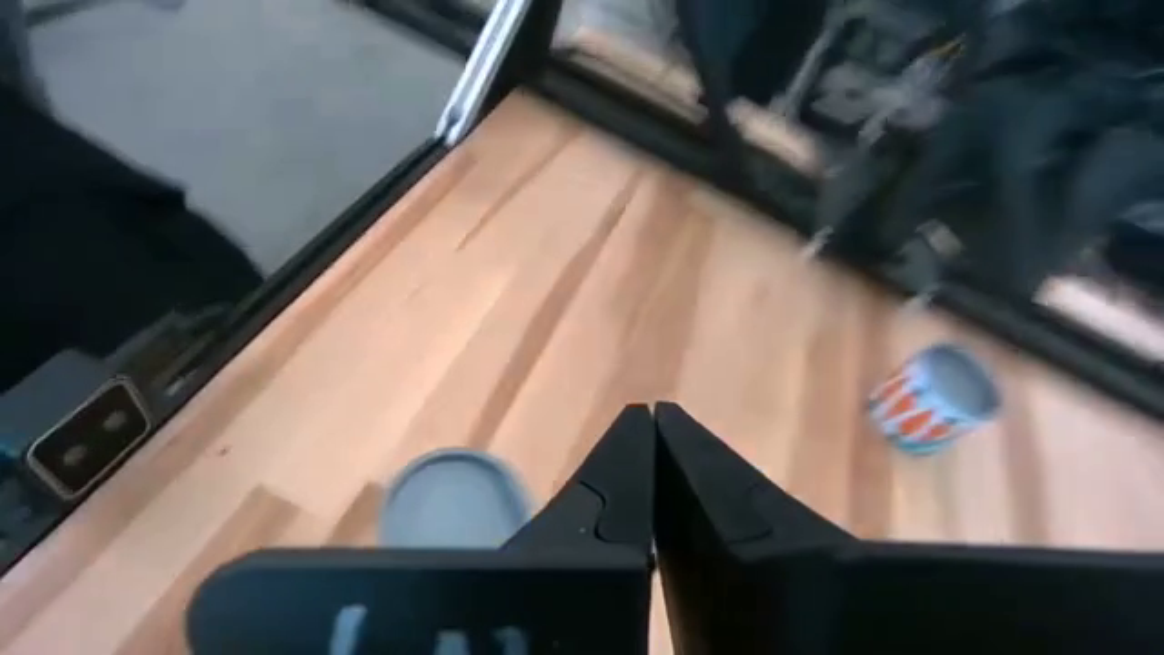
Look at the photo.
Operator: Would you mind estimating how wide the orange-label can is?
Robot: approx. 5.9cm
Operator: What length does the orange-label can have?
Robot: approx. 8.4cm
